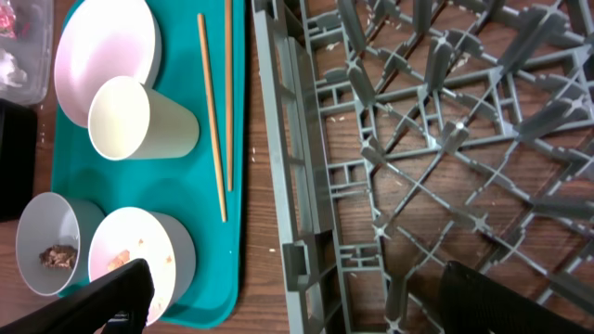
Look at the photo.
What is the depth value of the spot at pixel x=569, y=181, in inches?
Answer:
It's about 8 inches away.
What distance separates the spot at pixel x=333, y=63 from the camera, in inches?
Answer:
It's roughly 11 inches from the lens.
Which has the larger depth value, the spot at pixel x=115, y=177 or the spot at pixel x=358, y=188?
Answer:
The spot at pixel x=115, y=177 sits farther back.
